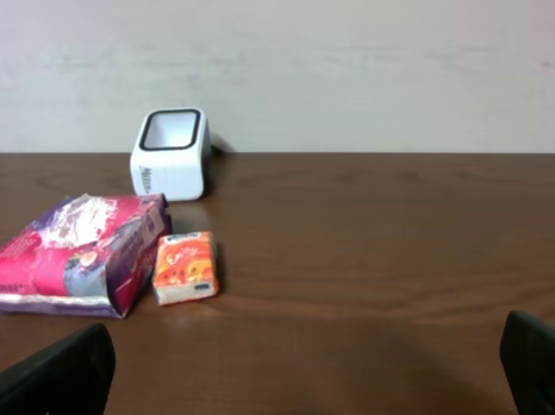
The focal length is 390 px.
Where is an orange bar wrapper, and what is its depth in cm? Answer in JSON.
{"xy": [185, 281], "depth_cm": 32.2}
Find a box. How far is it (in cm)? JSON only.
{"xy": [70, 269], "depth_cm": 29.8}
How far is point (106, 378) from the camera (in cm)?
9.0
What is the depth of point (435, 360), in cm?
27.9
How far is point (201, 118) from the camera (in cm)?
50.8
